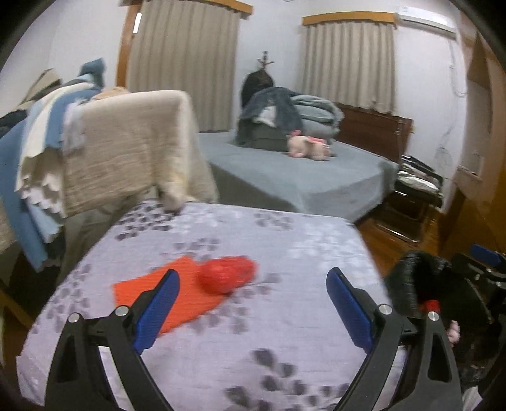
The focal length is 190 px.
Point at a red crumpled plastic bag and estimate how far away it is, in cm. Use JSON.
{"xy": [226, 275], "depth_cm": 24.1}
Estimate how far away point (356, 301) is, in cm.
7.4
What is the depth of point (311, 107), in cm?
128.6
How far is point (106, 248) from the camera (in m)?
0.304
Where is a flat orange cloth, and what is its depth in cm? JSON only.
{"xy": [192, 301], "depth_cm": 22.9}
